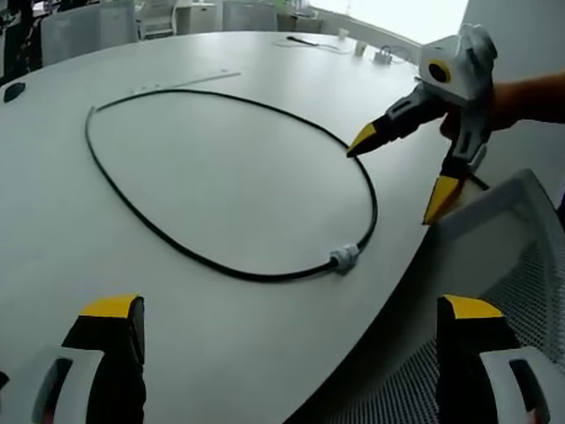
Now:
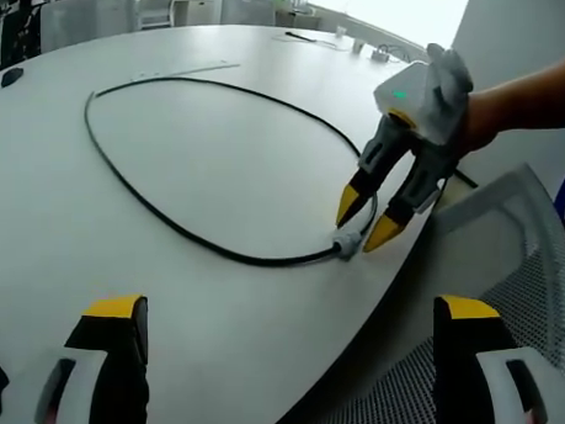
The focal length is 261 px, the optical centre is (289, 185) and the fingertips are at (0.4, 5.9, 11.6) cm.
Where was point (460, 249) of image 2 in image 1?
[463, 257]
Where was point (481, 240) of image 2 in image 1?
[485, 248]
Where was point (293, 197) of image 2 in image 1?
[293, 211]
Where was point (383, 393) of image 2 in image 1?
[387, 396]
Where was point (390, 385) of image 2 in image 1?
[395, 387]
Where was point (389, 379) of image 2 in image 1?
[394, 381]
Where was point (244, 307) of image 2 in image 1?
[242, 322]
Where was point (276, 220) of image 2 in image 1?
[275, 234]
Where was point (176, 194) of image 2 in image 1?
[174, 210]
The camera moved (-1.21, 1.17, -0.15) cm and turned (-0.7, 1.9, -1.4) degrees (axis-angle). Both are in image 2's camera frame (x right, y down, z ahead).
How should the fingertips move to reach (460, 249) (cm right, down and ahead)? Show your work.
Same point in image 1: (463, 257)
Lens distortion: too large to triangulate
Estimated depth ~ 26.9 cm
Right of the camera ~ 21.5 cm
Down from the camera ~ 8.0 cm
Offset = (right, down, depth) - fingertips = (21.5, 8.0, 26.9) - (0.4, 5.9, 11.6) = (21.1, 2.1, 15.3) cm
If I closed now, would that point be between the fingertips? no
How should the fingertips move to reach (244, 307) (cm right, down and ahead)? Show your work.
Same point in image 1: (242, 322)
Lens distortion: too large to triangulate
Estimated depth ~ 20.3 cm
Right of the camera ~ -3.9 cm
Down from the camera ~ 10.4 cm
Offset = (right, down, depth) - fingertips = (-3.9, 10.4, 20.3) - (0.4, 5.9, 11.6) = (-4.3, 4.5, 8.7) cm
If I closed now, would that point be between the fingertips? no
